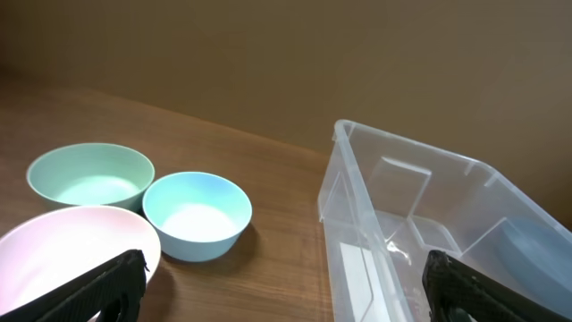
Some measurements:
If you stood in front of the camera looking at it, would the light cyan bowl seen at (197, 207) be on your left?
no
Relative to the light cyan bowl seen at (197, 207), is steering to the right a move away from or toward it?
away from
